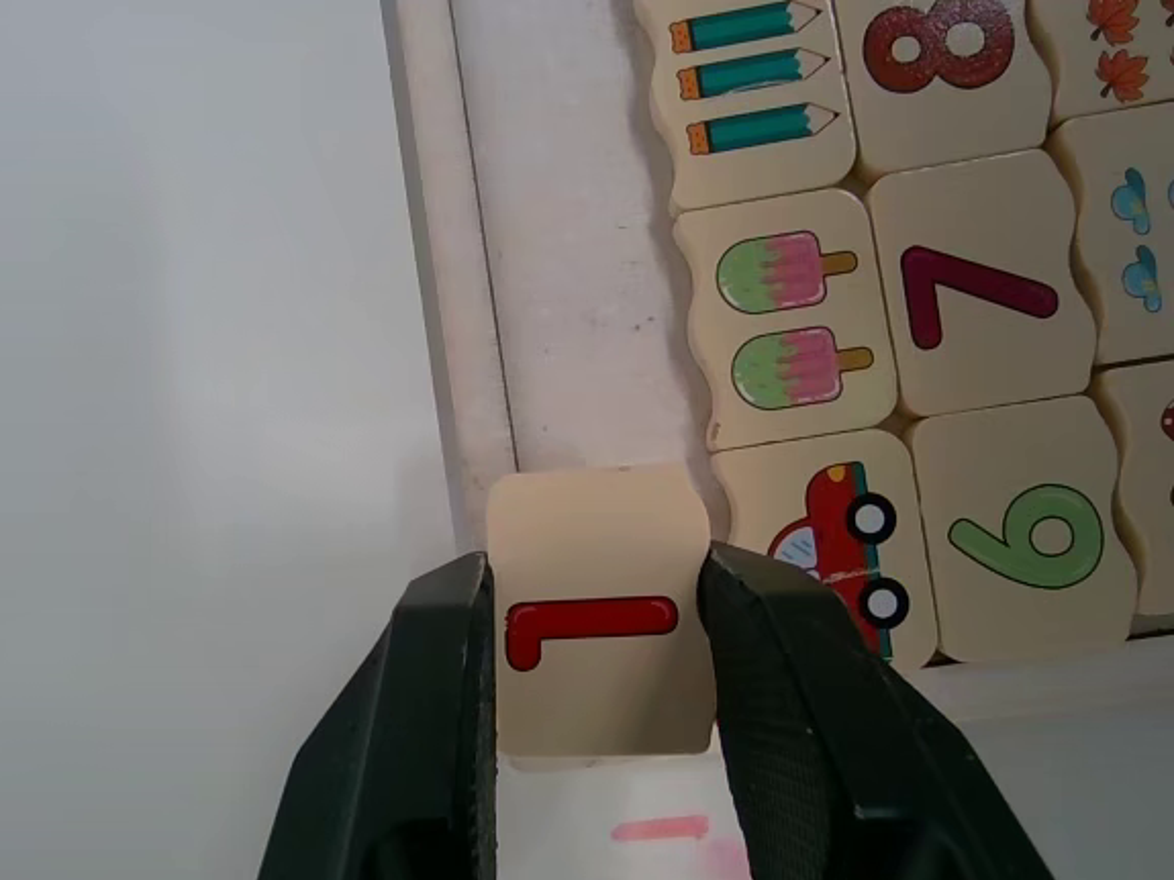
Give your best guess for how wide the ice-lolly picture tile located at (991, 317) is. Tell me briefly.
=> The ice-lolly picture tile located at (991, 317): about 2.7 cm.
From this vantage point, how far off is the ice-lolly picture tile located at (991, 317)? Tell me briefly.
=> The camera is 11.5 cm from the ice-lolly picture tile located at (991, 317).
